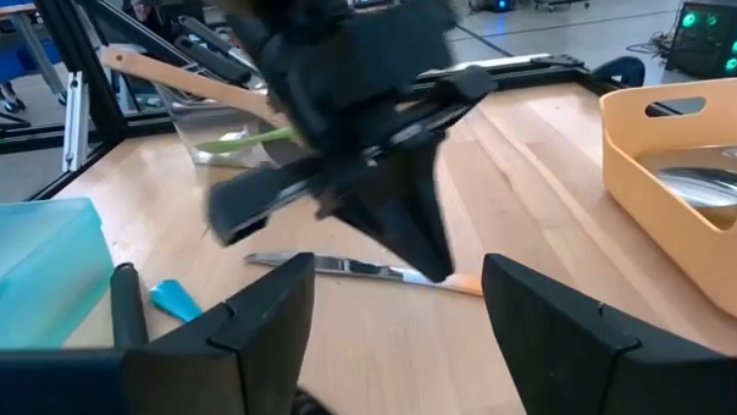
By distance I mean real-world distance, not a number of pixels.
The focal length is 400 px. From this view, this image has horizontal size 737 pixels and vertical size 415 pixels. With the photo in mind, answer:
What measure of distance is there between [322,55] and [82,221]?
225 millimetres

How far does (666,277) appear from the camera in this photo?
25.3 centimetres

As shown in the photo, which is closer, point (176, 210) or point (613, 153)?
point (613, 153)

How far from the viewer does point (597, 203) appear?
0.330 metres

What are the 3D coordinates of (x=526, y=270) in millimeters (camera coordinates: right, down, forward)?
(37, 15, 93)

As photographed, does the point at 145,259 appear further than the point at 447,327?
Yes

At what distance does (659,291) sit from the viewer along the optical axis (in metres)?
0.245

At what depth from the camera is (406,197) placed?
0.207 metres

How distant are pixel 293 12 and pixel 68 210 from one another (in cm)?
25.7

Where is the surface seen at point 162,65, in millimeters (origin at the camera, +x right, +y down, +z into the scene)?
(-227, -157, 431)

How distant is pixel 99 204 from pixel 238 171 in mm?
157

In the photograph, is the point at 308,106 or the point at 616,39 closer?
the point at 308,106

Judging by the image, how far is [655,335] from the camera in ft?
0.208

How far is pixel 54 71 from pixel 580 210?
17.041ft

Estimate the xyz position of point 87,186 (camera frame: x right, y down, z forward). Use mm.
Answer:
(-352, -27, 489)

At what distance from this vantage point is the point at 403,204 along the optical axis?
20.7cm

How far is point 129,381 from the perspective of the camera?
0.035m

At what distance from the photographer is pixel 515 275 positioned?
9.0cm

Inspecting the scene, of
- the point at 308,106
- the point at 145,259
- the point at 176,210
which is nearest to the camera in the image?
the point at 308,106

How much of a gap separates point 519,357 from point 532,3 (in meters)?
6.451

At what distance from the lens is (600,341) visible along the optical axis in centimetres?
6.2

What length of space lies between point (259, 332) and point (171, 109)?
477mm

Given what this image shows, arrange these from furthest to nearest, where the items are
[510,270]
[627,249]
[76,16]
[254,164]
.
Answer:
[76,16], [254,164], [627,249], [510,270]
